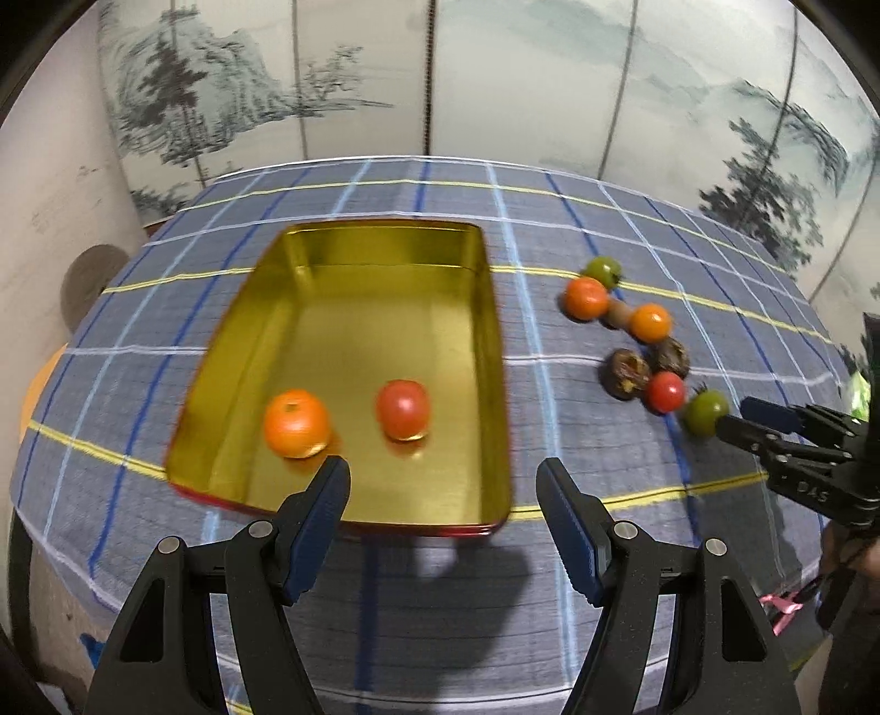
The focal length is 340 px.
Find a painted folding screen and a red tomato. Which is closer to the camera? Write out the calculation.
Painted folding screen: pixel (495, 83), depth ≈ 60.6 cm
Red tomato: pixel (403, 408), depth ≈ 18.0 cm
Comparison: 18.0 < 60.6
Answer: red tomato
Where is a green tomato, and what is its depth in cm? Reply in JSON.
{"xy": [705, 411], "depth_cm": 18.7}
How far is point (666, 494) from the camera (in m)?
0.177
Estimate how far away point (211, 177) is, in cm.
95.4
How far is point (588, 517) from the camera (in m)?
0.077
